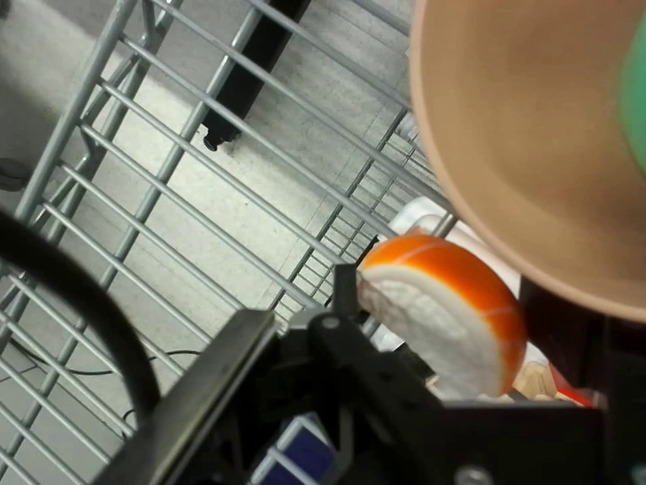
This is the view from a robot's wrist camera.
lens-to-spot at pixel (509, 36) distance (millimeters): 122
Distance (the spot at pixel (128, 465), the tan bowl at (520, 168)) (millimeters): 112
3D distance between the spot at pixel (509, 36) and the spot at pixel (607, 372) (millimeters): 84
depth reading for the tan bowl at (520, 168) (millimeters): 130
